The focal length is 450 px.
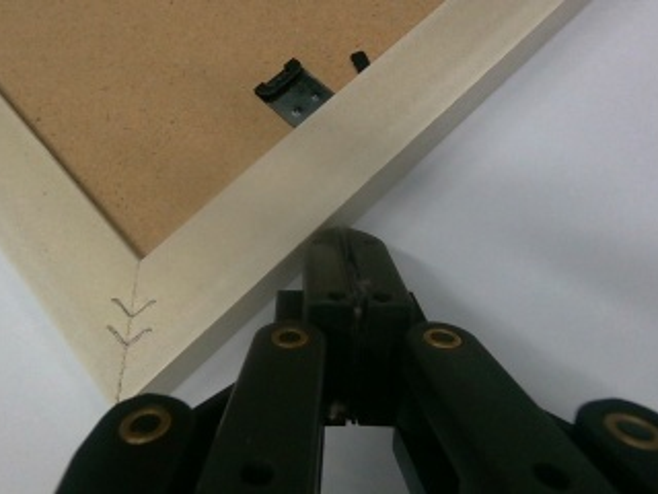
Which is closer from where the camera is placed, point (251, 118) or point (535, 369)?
point (535, 369)

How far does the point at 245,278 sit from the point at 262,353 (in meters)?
0.037

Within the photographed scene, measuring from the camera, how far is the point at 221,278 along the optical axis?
10.4cm

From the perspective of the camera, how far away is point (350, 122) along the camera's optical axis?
0.121 metres

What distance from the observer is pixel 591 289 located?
118mm

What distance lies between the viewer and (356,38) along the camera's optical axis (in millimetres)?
149

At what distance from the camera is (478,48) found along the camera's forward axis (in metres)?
0.124

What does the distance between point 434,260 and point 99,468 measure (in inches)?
3.75

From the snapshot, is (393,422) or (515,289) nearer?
(393,422)

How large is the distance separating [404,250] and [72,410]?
0.089 metres

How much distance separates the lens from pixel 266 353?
0.221ft

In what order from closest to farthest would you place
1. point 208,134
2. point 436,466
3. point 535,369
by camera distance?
point 436,466, point 535,369, point 208,134

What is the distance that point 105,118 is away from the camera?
14.5cm

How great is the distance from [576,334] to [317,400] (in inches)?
3.26

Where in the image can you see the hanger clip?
[293, 91]

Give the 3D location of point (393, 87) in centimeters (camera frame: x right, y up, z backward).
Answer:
(1.7, 4.3, -12.3)

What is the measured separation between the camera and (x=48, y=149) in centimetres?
13.9

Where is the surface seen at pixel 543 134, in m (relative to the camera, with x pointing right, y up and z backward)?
(0.062, 0.033, -0.135)
